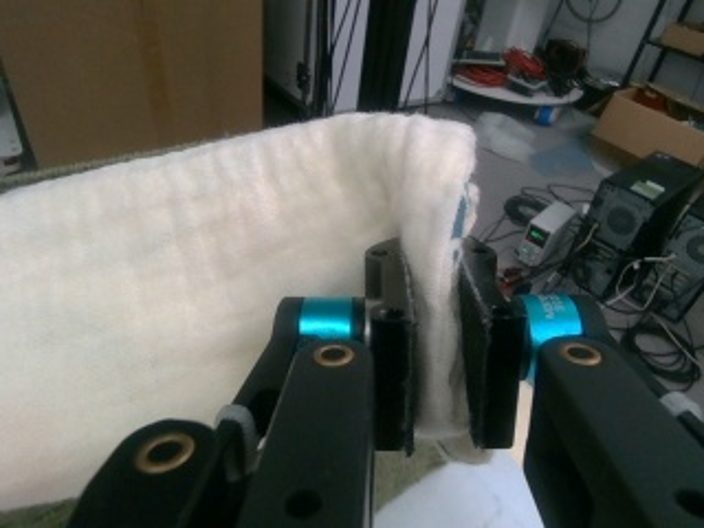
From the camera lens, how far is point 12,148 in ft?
5.242

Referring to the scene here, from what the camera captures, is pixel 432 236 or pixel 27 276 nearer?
pixel 432 236

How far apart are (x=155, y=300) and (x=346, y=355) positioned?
11.6cm

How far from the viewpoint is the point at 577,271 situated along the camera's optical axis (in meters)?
1.486

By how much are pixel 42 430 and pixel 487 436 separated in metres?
0.135

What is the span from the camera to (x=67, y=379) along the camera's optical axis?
155 mm

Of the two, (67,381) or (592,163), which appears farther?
(592,163)

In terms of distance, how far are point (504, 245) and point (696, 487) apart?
1.686 metres

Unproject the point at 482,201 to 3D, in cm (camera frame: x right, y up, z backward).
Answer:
(52.3, 24.9, -187.7)

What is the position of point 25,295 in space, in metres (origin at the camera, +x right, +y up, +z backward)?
(-0.110, -0.011, -0.167)

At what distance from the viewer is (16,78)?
142.7 cm

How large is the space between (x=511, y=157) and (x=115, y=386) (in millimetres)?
2277

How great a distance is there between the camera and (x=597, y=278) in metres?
1.438

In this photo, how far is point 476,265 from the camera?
3.70 inches

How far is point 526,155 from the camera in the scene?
2.237 meters

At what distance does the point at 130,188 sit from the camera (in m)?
0.180

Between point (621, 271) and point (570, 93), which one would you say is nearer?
point (621, 271)
